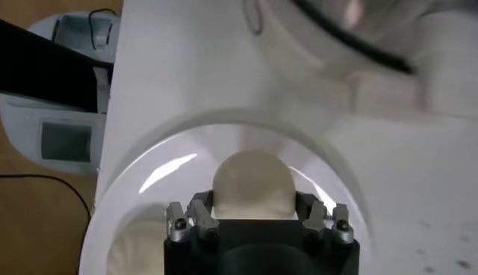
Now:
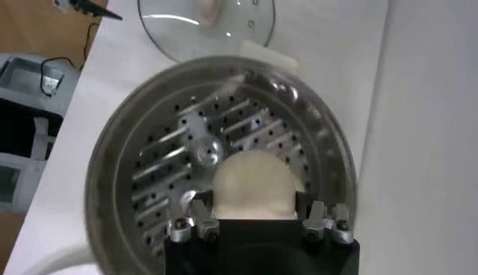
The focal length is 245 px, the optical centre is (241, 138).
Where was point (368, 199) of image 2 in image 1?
out of view
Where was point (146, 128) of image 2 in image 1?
out of view
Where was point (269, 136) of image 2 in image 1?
out of view
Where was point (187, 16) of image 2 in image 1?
out of view
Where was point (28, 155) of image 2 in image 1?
[95, 110]
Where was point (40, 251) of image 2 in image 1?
[136, 132]
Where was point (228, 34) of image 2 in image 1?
out of view
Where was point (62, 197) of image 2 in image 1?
[148, 61]
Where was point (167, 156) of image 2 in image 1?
out of view
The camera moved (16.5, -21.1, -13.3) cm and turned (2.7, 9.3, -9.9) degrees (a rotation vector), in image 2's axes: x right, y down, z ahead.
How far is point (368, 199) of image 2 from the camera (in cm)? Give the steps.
In image 1: out of view, so can't triangulate
Depth ≈ 49.2 cm
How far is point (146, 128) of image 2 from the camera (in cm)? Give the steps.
In image 1: out of view, so can't triangulate
Depth ≈ 32.1 cm
